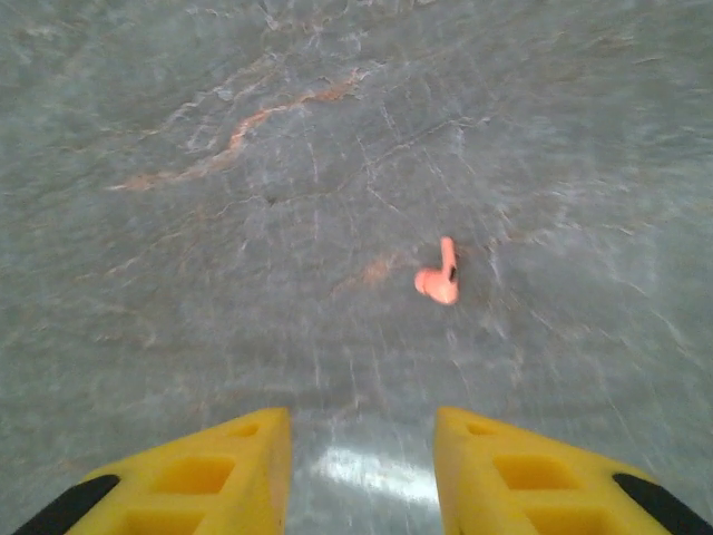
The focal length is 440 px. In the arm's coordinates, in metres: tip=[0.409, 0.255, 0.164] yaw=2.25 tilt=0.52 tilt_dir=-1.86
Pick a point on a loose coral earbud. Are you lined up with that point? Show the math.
Loose coral earbud: at (439, 279)
Going straight down, the gripper lands at: (444, 323)
Offset right in the picture ≈ -0.001 m
Offset up in the picture ≈ 0.024 m
Picture right, in the arm's axes = (cos(yaw), sin(yaw)) = (cos(2.25), sin(2.25)) = (-0.628, 0.778)
Picture up, in the arm's axes = (-sin(yaw), cos(yaw)) = (-0.778, -0.628)
Move = offset right · picture right + offset up · picture up = -0.001 · (-0.628, 0.778) + 0.024 · (-0.778, -0.628) = (-0.018, -0.016) m
Goal = tip + move = (0.409, 0.255) + (-0.018, -0.016) = (0.391, 0.239) m
Distance to move = √((-0.018)² + (-0.016)²) = 0.024 m
Lined up (within 0.02 m)? 0.024 ≥ 0.02, so no
